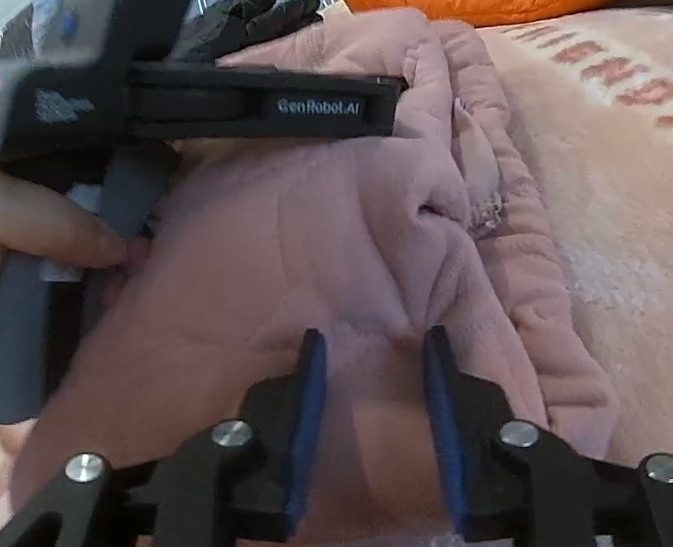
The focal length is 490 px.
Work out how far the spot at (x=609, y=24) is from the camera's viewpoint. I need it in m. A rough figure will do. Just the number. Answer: 0.25
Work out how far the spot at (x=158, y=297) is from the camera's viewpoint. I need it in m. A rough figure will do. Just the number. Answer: 0.15
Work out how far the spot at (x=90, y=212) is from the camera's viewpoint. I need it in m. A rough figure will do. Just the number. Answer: 0.15
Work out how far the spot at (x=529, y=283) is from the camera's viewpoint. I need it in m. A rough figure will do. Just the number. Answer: 0.13
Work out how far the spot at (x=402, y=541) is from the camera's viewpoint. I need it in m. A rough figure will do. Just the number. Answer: 0.14
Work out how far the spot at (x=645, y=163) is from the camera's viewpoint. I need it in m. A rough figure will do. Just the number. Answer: 0.16
